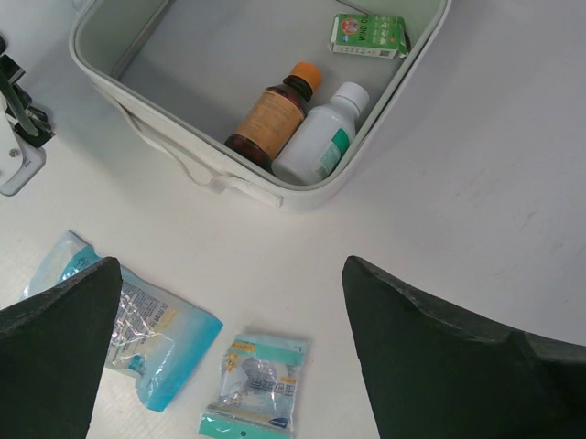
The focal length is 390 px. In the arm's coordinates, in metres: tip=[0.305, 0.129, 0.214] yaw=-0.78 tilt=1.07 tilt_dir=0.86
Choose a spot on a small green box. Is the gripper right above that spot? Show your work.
Small green box: pixel (368, 36)
Where the gripper would land: (257, 279)
Offset right in the picture ≈ 0.104 m
Offset up in the picture ≈ 0.219 m
Picture right, in the arm's axes = (cos(yaw), sin(yaw)) = (cos(-0.78), sin(-0.78)) = (0.711, -0.703)
Picture up, in the arm's axes = (-sin(yaw), cos(yaw)) = (0.703, 0.711)
Move = offset right × picture right + offset up × picture up = 0.104 × (0.711, -0.703) + 0.219 × (0.703, 0.711) = (0.228, 0.083) m
Target = tip + move = (0.305, 0.129) + (0.228, 0.083) = (0.533, 0.212) m
Length of the move = √(0.228² + 0.083²) = 0.243 m
Lined up (within 0.02 m)? 0.243 ≥ 0.02, so no
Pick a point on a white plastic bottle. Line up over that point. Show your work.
White plastic bottle: pixel (314, 150)
Where the gripper would land: (257, 279)
Offset right in the picture ≈ 0.049 m
Offset up in the picture ≈ 0.102 m
Picture right, in the arm's axes = (cos(yaw), sin(yaw)) = (cos(-0.78), sin(-0.78)) = (0.711, -0.703)
Picture up, in the arm's axes = (-sin(yaw), cos(yaw)) = (0.703, 0.711)
Move = offset right × picture right + offset up × picture up = 0.049 × (0.711, -0.703) + 0.102 × (0.703, 0.711) = (0.107, 0.038) m
Target = tip + move = (0.305, 0.129) + (0.107, 0.038) = (0.412, 0.167) m
Length of the move = √(0.107² + 0.038²) = 0.114 m
Already lined up (within 0.02 m)? 0.114 ≥ 0.02, so no
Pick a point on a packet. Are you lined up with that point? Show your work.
Packet: pixel (253, 407)
Where the gripper would land: (257, 279)
Offset right in the picture ≈ -0.003 m
Offset up in the picture ≈ -0.106 m
Picture right, in the arm's axes = (cos(yaw), sin(yaw)) = (cos(-0.78), sin(-0.78)) = (0.711, -0.703)
Picture up, in the arm's axes = (-sin(yaw), cos(yaw)) = (0.703, 0.711)
Move = offset right × picture right + offset up × picture up = -0.003 × (0.711, -0.703) + (-0.106) × (0.703, 0.711) = (-0.077, -0.073) m
Target = tip + move = (0.305, 0.129) + (-0.077, -0.073) = (0.228, 0.056) m
Length of the move = √((-0.077)² + (-0.073)²) = 0.106 m
Lined up (within 0.02 m)? 0.106 ≥ 0.02, so no
